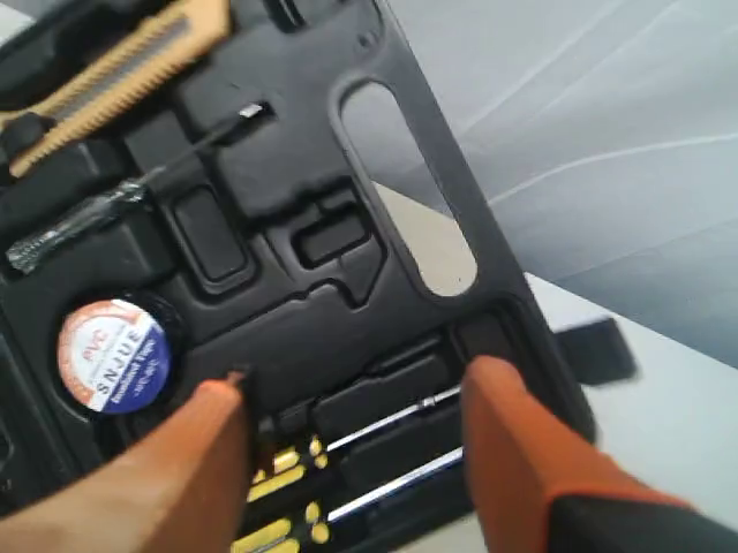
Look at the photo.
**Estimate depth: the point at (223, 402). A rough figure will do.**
4 in.

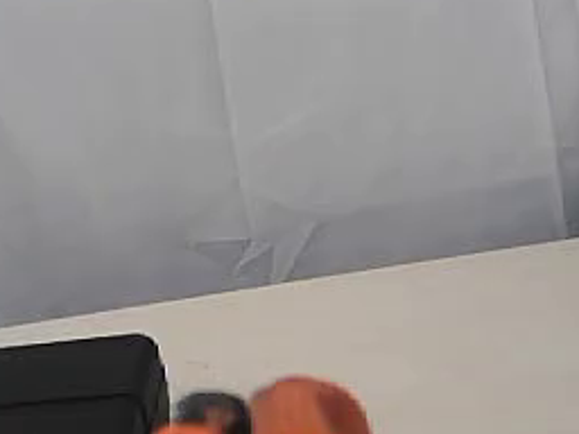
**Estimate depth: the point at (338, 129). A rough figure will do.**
30 in.

